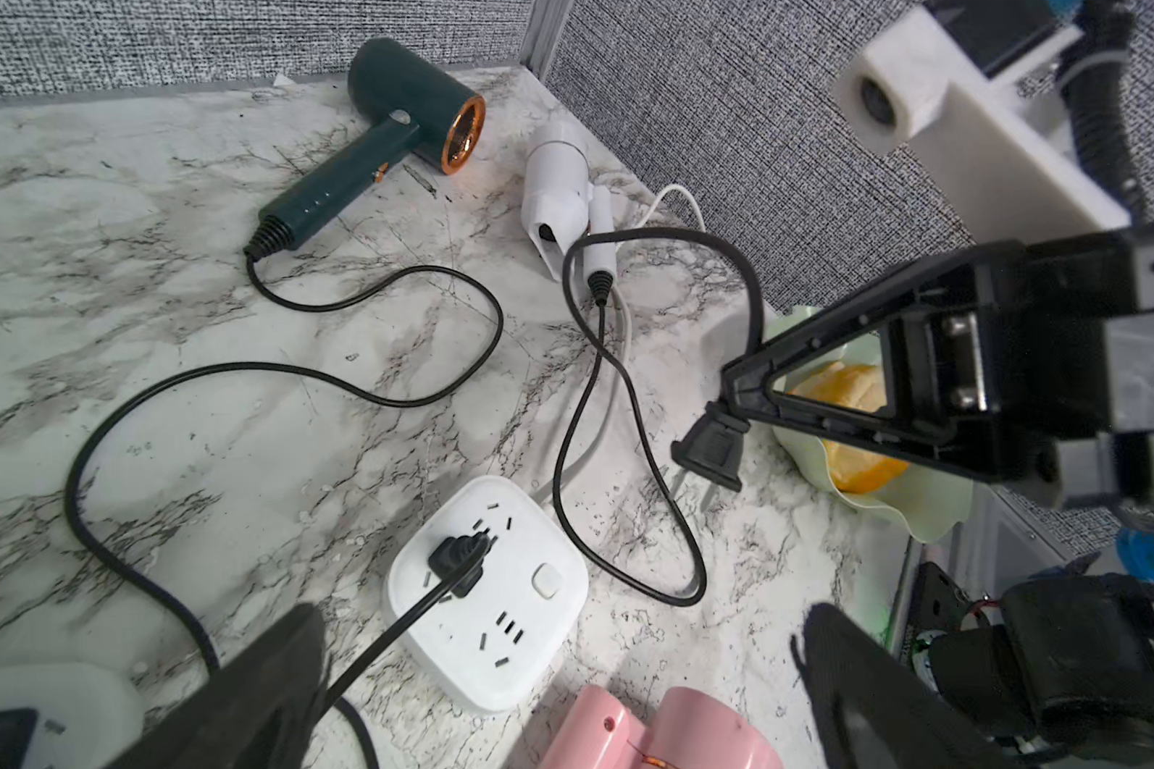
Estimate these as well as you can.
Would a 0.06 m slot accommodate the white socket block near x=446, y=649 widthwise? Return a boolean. false
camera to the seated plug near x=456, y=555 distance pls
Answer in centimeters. 24.0 cm
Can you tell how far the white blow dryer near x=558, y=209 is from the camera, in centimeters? 41.9 cm
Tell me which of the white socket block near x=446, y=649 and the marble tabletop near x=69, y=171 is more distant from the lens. the marble tabletop
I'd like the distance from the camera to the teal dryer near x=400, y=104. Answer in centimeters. 42.5 cm
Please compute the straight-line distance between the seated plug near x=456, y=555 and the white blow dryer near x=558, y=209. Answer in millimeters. 279 mm
